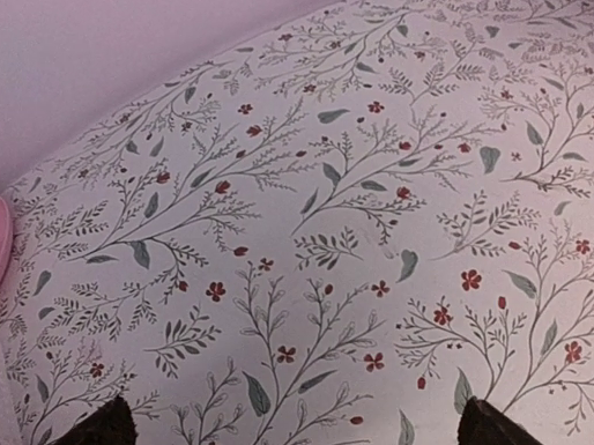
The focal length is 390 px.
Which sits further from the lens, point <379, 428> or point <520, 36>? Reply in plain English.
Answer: The farther one is point <520, 36>.
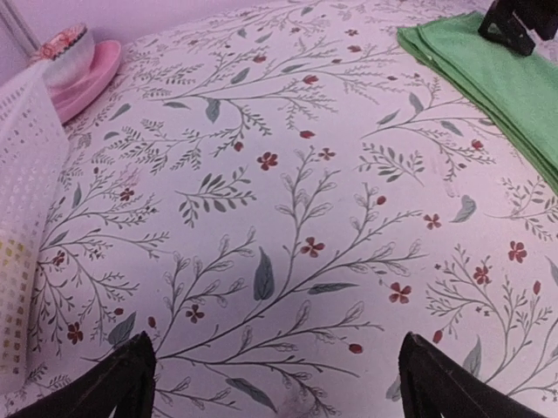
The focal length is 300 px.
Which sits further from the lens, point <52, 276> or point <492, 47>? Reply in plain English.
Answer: The farther one is point <492, 47>.
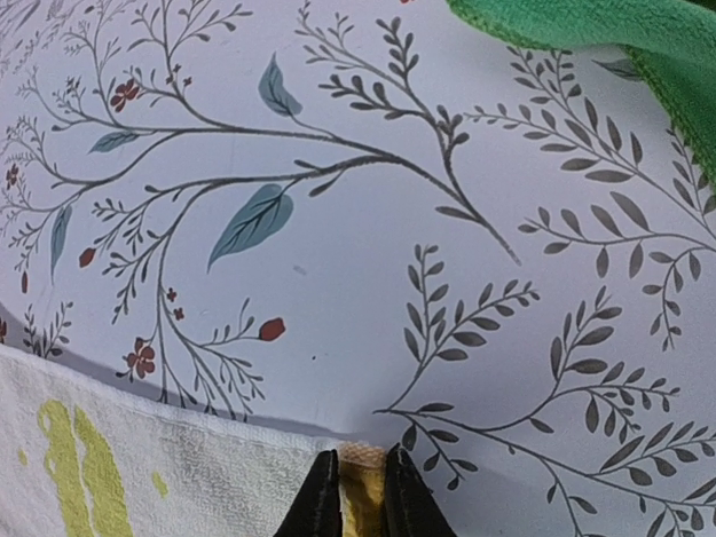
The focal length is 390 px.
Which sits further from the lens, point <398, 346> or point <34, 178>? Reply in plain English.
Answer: The farther one is point <34, 178>.
